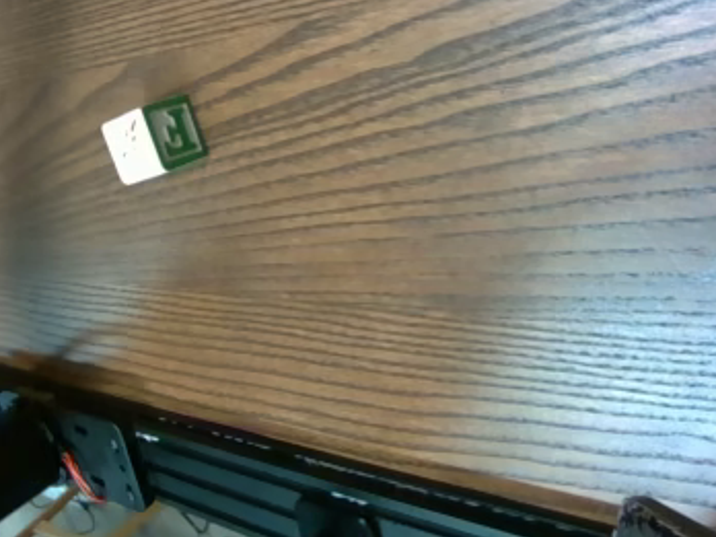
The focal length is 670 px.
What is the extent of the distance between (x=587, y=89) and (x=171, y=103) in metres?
0.17

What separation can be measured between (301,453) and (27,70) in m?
0.26

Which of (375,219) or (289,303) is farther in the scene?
(289,303)

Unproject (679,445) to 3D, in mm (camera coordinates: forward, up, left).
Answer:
(240, -61, -110)

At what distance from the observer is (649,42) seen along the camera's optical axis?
0.661ft

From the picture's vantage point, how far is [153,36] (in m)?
0.30

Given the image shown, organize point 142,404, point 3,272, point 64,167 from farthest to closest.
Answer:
point 3,272
point 142,404
point 64,167

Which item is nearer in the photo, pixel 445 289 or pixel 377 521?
pixel 445 289

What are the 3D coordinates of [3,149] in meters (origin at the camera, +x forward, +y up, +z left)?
(0.393, 0.074, 0.220)

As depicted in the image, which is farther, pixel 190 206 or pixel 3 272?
pixel 3 272

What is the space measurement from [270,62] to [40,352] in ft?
1.02

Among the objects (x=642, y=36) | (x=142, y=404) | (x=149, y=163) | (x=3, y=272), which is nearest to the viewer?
(x=642, y=36)

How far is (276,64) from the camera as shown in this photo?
10.61 inches

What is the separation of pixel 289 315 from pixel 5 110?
0.22m

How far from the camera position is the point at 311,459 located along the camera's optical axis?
0.34 m

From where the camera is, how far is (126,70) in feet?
1.03

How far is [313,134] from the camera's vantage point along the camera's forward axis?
273mm

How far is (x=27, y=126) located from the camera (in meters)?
0.37

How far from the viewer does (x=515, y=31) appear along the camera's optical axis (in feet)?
0.72

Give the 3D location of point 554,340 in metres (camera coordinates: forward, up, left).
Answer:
(0.251, -0.026, -0.070)

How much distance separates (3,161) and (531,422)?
0.34 metres

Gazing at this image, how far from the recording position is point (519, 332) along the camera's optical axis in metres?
0.26

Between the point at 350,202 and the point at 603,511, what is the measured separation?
156 millimetres
